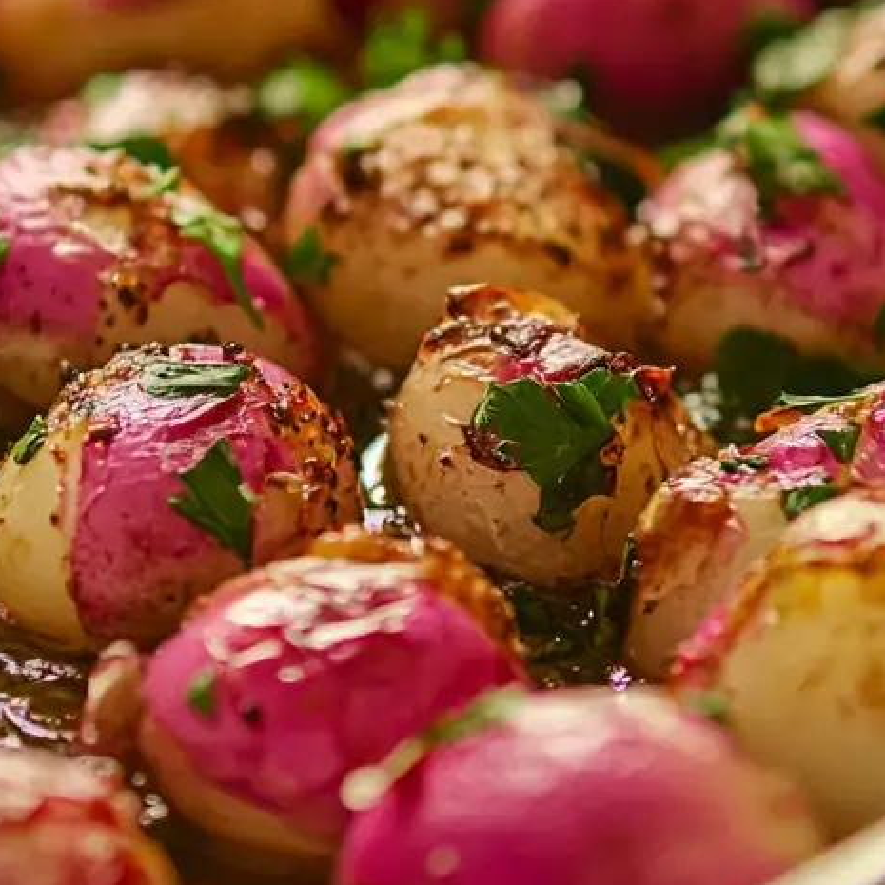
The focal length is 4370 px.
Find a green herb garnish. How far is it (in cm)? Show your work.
Pixel: (554, 438)
Edge pixels: (491, 385), (609, 491)
Apparent size = √((609 − 491)² + (491 − 385)²) = 159 px
Physical size ≈ 1.3 cm
Depth = focal length × physical size ÷ apparent size = 4370 × 1.3 ÷ 159 = 35.7 cm
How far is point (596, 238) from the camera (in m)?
0.382
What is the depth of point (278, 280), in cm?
37.7
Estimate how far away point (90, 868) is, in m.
0.294
